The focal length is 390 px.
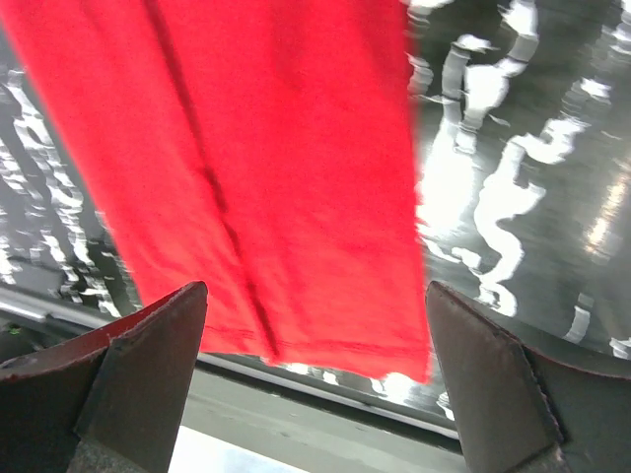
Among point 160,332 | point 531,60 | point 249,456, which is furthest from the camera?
point 249,456

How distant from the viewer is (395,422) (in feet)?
1.129

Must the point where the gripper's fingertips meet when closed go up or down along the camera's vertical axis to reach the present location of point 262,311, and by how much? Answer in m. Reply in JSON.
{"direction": "down", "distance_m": 0.037}

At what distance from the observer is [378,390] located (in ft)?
1.058

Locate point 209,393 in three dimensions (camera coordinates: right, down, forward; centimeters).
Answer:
(-11.6, 16.1, 40.5)

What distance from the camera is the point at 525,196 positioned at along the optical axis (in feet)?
0.664

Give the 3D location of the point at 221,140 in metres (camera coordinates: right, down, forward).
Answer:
(-0.060, -0.061, 0.236)

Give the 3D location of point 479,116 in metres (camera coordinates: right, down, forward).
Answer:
(0.079, -0.061, 0.189)

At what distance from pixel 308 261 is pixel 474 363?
0.558ft

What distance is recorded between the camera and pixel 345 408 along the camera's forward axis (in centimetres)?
35.5

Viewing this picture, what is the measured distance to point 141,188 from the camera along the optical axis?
277 millimetres

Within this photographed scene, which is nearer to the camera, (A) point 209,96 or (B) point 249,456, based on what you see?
(A) point 209,96

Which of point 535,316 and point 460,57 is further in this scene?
point 535,316

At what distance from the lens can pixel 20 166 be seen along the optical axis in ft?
1.026

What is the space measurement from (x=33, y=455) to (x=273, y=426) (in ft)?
1.211

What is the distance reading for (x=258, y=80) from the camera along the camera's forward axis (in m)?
0.209

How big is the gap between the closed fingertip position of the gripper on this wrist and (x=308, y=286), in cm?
13.1

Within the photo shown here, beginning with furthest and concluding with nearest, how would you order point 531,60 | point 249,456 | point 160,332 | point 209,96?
point 249,456
point 209,96
point 531,60
point 160,332

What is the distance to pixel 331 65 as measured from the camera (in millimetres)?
194

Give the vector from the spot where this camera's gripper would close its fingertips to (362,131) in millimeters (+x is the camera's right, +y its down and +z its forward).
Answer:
(25, -78, 58)

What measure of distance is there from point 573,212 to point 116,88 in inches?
10.77

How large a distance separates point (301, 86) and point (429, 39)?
0.220 ft

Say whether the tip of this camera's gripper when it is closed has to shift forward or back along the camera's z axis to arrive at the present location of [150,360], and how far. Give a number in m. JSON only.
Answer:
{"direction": "back", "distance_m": 0.048}

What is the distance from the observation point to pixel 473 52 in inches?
6.92

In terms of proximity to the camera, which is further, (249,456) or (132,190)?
(249,456)

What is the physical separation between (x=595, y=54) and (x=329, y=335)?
9.21 inches

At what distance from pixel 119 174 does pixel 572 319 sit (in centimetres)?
31.6
